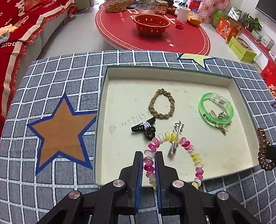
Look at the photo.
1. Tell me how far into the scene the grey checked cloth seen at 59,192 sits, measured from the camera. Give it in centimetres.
16.9 centimetres
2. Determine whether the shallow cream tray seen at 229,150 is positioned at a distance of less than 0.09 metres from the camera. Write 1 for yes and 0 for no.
0
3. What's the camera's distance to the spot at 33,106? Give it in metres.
0.247 metres
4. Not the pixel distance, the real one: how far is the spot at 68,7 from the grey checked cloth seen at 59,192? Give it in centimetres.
201.4 centimetres
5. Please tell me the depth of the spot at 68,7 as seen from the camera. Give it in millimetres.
1322 millimetres
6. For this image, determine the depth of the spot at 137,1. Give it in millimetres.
842 millimetres
